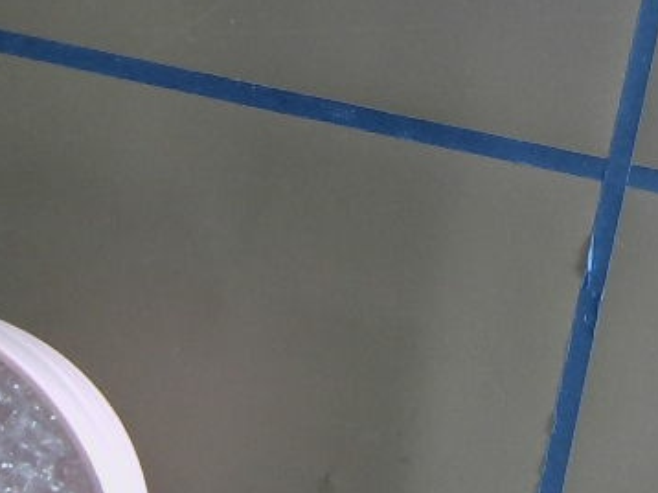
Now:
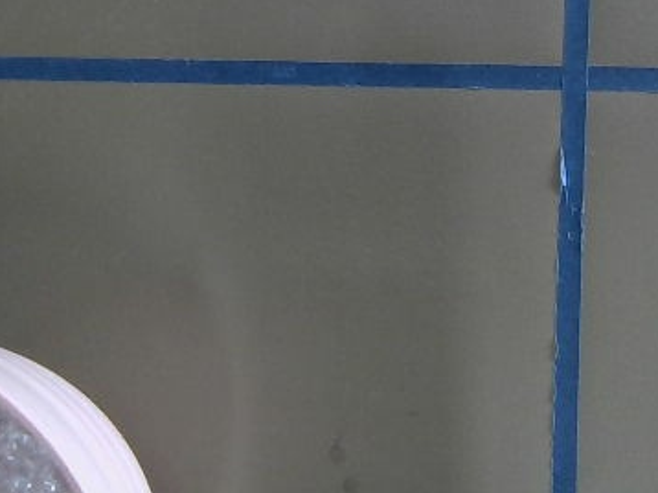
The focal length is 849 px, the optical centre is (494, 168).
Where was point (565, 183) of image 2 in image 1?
[590, 268]
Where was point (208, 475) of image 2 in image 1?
[196, 487]
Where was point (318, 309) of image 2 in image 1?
[334, 345]
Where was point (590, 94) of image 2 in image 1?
[628, 190]
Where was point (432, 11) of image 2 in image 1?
[495, 84]
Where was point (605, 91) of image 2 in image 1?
[643, 189]
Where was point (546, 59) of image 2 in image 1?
[593, 150]
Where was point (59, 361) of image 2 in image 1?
[71, 350]
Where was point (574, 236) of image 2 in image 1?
[589, 320]
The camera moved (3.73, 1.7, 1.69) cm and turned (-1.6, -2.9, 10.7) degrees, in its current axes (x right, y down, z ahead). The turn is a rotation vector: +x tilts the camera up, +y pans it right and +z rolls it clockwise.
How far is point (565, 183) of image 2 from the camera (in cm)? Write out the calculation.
Match in image 1: (590, 268)
Lens distortion: small
With the camera's turn undone = (590, 268) rotated by (1.6, 2.9, -10.7) degrees = (648, 221)
Parallax in x = 648 - 565 = 83 px
Pixels from centre = 648 - 494 = 154 px
Depth = (focal length × move right - pixels from centre × move ahead) / parallax = (849 × 3.73 - 154 × 1.69) / 83 = (3166.77 - 260.26) / 83 = 2906.51 / 83 = 35.0 cm
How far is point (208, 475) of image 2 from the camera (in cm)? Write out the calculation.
Match in image 1: (196, 487)
Lens distortion: small
With the camera's turn undone = (196, 487) rotated by (1.6, 2.9, -10.7) degrees = (306, 500)
Parallax in x = 306 - 208 = 98 px
Pixels from centre = 306 - 494 = -188 px
Depth = (focal length × move right - pixels from centre × move ahead) / parallax = (849 × 3.73 - (-188) × 1.69) / 98 = (3166.77 - (-317.72)) / 98 = 3484.49 / 98 = 35.6 cm
